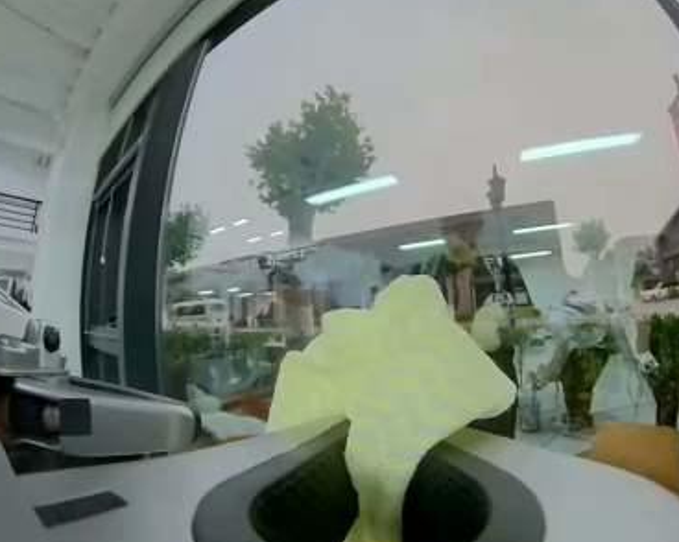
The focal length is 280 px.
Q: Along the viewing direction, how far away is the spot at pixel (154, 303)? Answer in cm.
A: 93.5 centimeters
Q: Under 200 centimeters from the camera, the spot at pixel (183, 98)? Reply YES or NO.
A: YES
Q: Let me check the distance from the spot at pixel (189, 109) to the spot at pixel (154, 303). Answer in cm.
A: 83.0 centimeters
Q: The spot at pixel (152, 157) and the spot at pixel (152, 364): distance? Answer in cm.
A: 76.2 centimeters
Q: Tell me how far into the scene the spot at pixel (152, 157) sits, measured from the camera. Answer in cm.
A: 96.6 centimeters
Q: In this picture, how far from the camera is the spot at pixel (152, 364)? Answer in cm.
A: 88.8 centimeters
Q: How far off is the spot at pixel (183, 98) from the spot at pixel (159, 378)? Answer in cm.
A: 114.2 centimeters
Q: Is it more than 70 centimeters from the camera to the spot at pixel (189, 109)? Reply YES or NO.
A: YES
